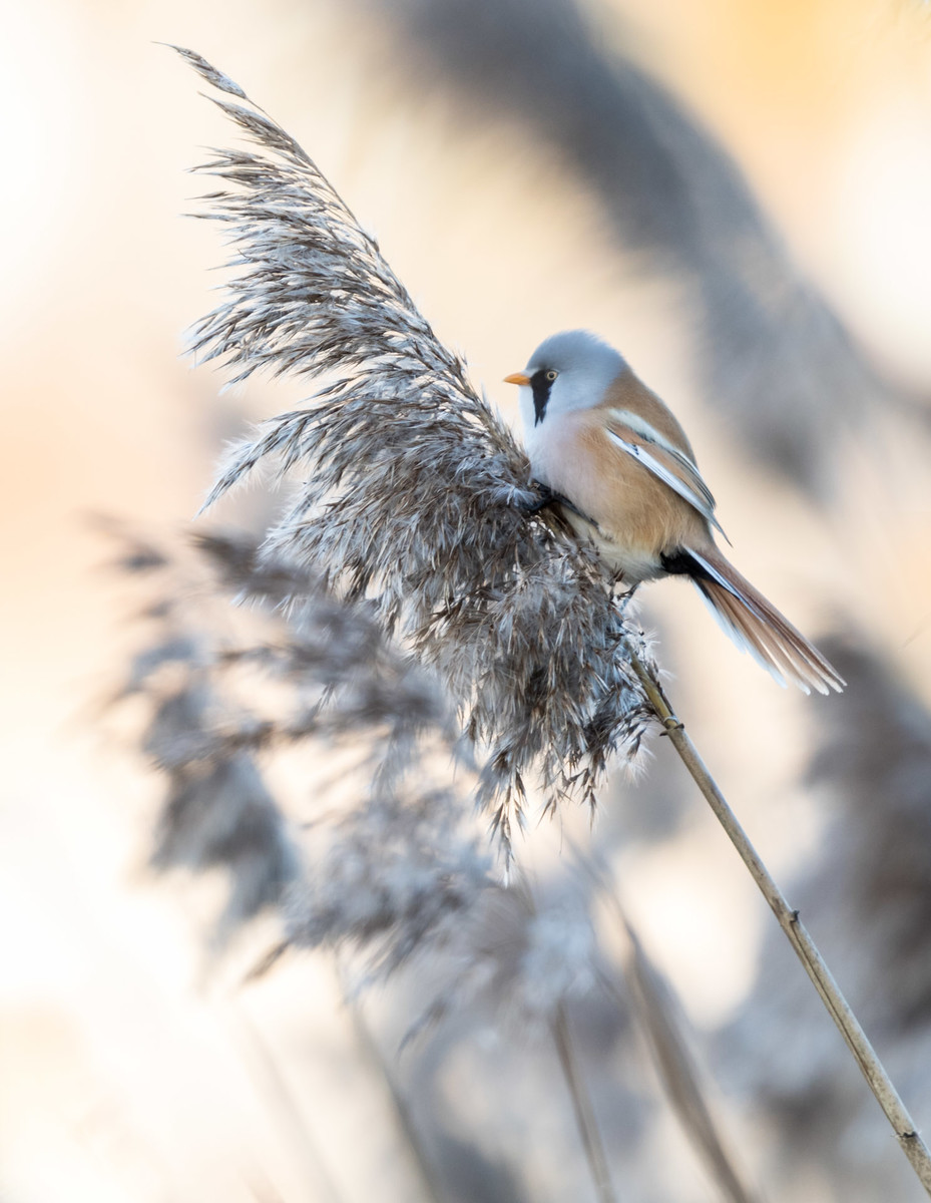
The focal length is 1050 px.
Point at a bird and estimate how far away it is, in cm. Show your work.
Location: (642, 492)
Edge pixels: (534, 351), (805, 691)
Size in the image = √((805 − 534)² + (691 − 351)²) = 435 px
Real size ≈ 12.8 cm
Depth = focal length × real size / size in the image = 1050 × 12.8 / 435 = 30.9 cm
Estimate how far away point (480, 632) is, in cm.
26.5
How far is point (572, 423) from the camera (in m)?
0.32
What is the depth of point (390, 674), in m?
0.39
